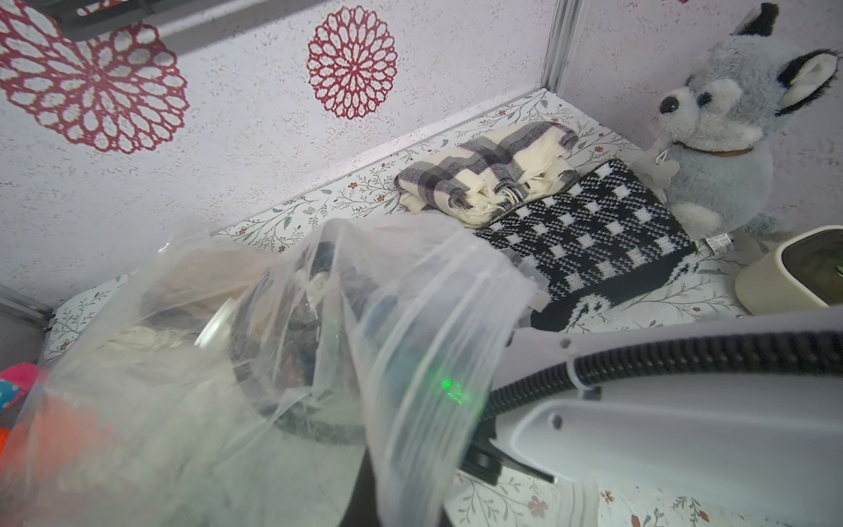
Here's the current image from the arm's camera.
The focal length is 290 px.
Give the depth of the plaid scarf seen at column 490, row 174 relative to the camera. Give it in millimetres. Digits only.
471
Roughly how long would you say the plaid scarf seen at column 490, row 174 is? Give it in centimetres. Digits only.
28.0
